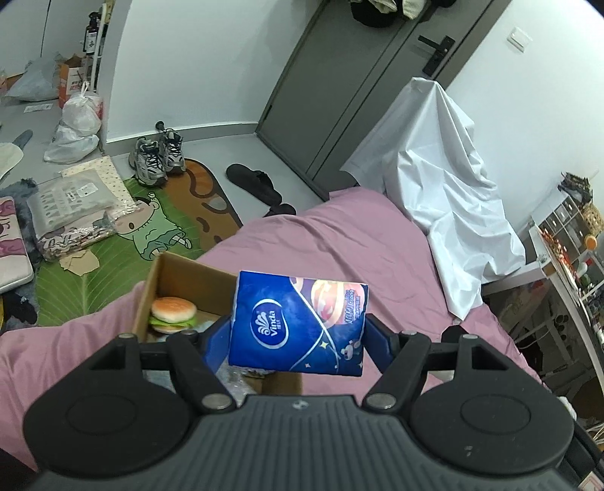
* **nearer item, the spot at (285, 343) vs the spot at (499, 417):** The spot at (499, 417).
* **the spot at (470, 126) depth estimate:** 816 millimetres.
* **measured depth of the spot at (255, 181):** 1173 millimetres.
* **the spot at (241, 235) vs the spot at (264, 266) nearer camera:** The spot at (264, 266).
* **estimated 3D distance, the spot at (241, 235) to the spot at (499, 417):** 454 millimetres.
